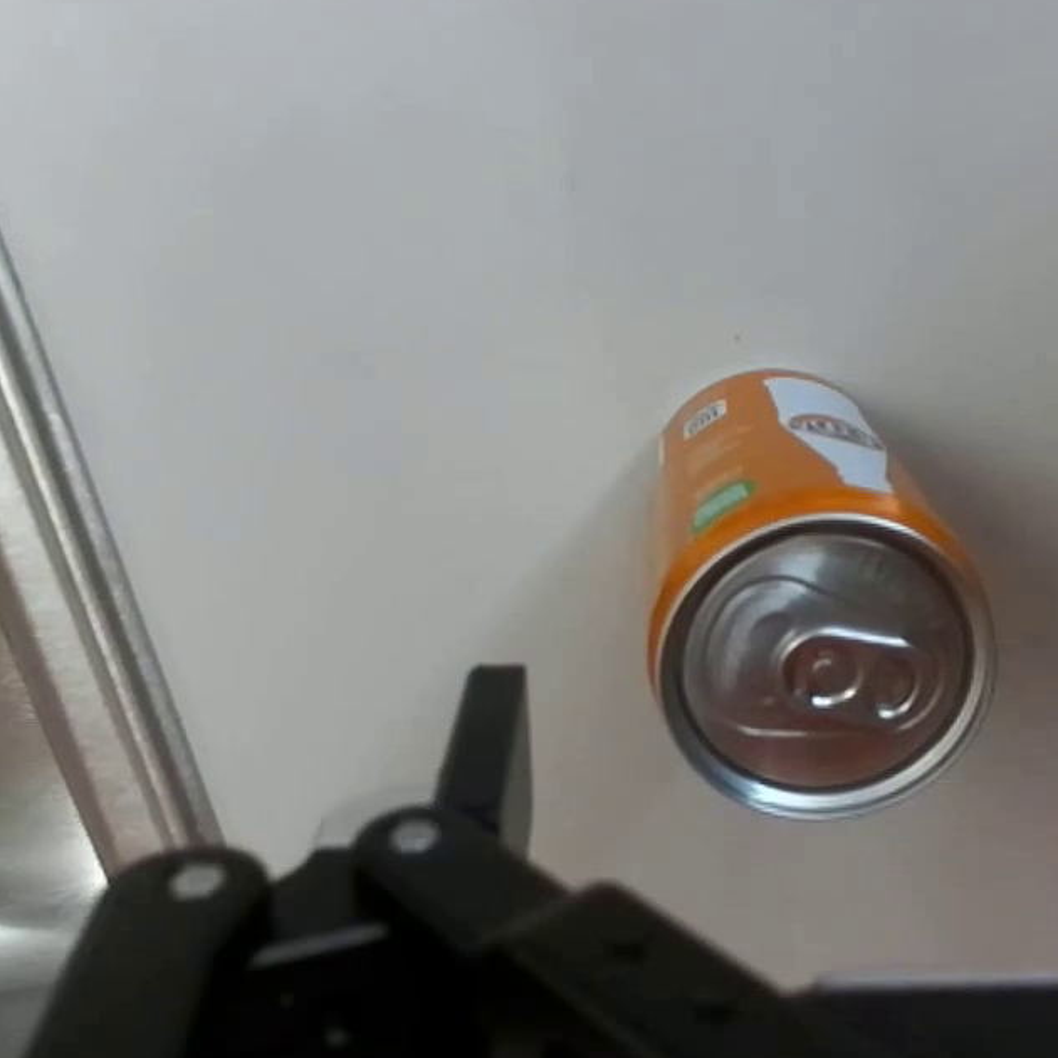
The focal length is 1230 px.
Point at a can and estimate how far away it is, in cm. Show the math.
Position in the image: (822, 642)
Endpoints: (657, 587), (986, 602)
Size in the image = sqrt((986 - 657)**2 + (602 - 587)**2) = 329 px
Real size ~ 5.0 cm
Depth = focal length * real size / size in the image = 1230 * 5.0 / 329 = 18.7 cm
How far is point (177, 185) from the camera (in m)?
0.265
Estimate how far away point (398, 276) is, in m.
0.271
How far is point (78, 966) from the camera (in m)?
0.098
